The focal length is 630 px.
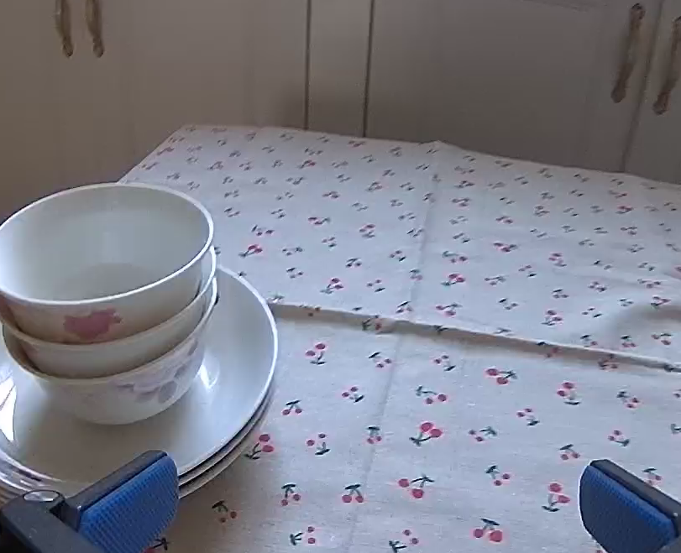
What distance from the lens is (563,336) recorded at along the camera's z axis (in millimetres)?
378

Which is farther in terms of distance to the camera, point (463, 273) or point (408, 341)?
point (463, 273)

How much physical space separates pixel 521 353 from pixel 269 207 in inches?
9.66

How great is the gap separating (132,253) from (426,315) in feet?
0.620

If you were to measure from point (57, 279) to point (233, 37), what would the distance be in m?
0.640

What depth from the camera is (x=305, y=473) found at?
293 millimetres

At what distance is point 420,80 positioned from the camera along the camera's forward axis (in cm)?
81.8

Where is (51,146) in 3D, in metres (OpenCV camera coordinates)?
(-0.504, -0.231, 0.994)

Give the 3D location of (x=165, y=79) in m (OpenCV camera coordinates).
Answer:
(-0.266, -0.299, 0.889)

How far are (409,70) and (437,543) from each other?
68.5 cm

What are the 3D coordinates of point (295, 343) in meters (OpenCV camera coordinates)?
(-0.027, 0.040, 0.375)

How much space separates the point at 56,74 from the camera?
0.914m

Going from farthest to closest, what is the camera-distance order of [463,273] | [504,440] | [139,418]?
[463,273] > [504,440] > [139,418]

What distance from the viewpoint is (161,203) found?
299 mm

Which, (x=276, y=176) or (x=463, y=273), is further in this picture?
(x=276, y=176)

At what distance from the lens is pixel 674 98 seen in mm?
738

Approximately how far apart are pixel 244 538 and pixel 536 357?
0.669 ft

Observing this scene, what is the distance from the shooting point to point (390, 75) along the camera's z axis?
823mm

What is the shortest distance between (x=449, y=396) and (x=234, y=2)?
68.1 cm

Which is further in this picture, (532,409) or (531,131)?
(531,131)

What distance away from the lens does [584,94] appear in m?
0.774

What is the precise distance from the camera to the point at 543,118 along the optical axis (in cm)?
80.8

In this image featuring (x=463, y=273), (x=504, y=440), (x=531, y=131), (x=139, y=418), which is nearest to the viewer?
(x=139, y=418)
